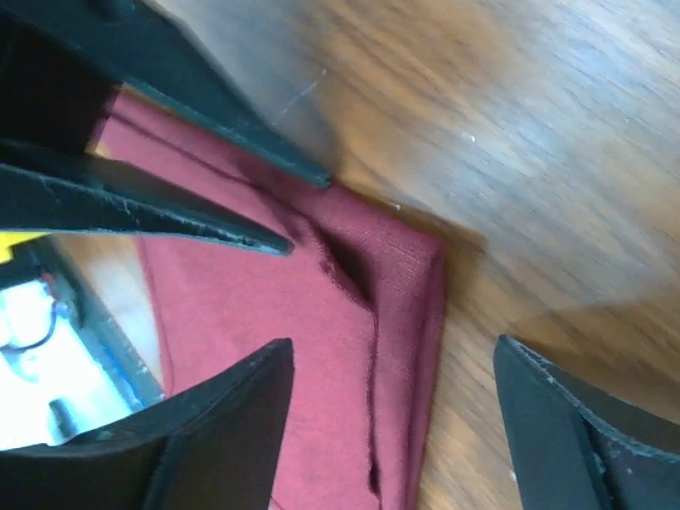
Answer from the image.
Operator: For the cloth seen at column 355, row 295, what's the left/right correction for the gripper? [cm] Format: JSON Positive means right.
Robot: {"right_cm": -1.5}
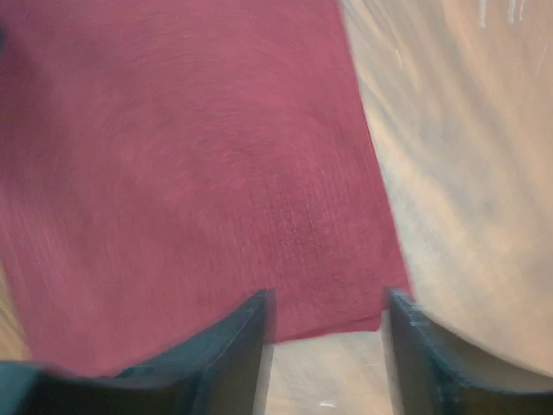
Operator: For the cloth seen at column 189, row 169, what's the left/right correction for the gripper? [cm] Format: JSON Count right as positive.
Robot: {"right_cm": -9.1}
